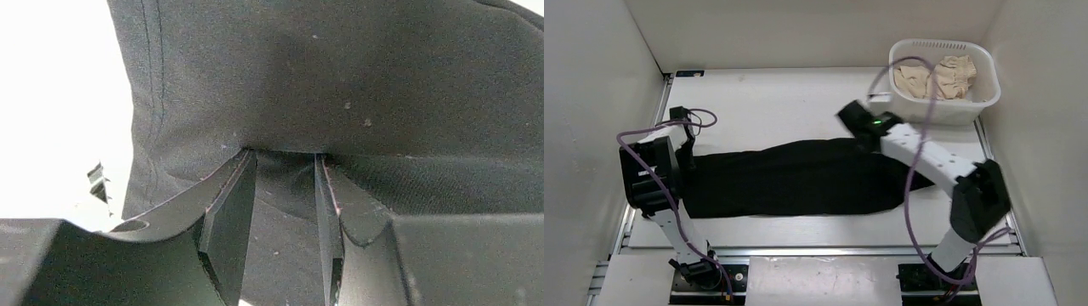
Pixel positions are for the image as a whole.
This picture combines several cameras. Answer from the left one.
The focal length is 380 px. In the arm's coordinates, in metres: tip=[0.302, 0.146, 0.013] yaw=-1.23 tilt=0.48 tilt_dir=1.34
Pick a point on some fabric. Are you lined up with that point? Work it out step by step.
Fabric: at (362, 55)
Going straight down, the gripper lands at: (304, 129)
Offset right in the picture ≈ 0.021 m
Offset up in the picture ≈ 0.038 m
Picture right, in the arm's axes = (cos(yaw), sin(yaw)) = (cos(-1.23), sin(-1.23)) = (0.334, -0.942)
Picture up, in the arm's axes = (-sin(yaw), cos(yaw)) = (0.942, 0.334)
Move = offset right × picture right + offset up × picture up = 0.021 × (0.334, -0.942) + 0.038 × (0.942, 0.334) = (0.043, -0.007) m
Target = tip + move = (0.302, 0.146) + (0.043, -0.007) = (0.345, 0.139) m
Distance to move = √(0.043² + (-0.007)²) = 0.044 m
Lined up (within 0.02 m)? 0.044 ≥ 0.02, so no
